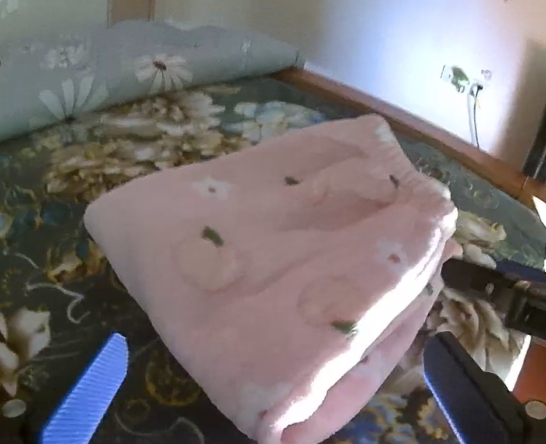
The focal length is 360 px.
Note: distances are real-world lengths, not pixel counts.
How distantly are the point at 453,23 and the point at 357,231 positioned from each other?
66.49 inches

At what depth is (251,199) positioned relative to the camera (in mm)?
278

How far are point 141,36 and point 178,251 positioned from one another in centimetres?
96.8

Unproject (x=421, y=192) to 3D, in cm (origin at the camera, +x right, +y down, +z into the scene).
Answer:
(14.4, -2.8, 32.6)

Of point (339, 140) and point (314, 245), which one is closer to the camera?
point (314, 245)

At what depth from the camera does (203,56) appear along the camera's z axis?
699 millimetres

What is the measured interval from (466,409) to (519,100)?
175.7 cm

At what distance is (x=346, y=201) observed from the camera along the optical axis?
0.970 feet

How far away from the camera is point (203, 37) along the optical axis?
0.855m

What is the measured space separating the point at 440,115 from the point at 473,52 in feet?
1.230

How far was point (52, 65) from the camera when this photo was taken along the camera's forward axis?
63.8 cm

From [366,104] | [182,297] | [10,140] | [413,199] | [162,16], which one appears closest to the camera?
[182,297]

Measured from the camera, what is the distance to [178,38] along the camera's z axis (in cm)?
84.5

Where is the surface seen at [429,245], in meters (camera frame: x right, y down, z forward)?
(0.128, 0.019, 0.275)

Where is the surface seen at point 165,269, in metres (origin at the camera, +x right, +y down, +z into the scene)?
(-0.065, 0.029, 0.210)

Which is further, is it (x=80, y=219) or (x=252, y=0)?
(x=252, y=0)

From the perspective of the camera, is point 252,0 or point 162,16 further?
point 162,16

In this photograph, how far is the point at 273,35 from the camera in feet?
7.205

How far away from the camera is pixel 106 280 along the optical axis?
11.15 inches

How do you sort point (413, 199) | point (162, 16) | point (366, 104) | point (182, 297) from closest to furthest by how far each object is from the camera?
point (182, 297), point (413, 199), point (366, 104), point (162, 16)

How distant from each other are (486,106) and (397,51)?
1.808 ft

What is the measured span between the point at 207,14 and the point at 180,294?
2969mm

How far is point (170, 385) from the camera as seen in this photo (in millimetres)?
219
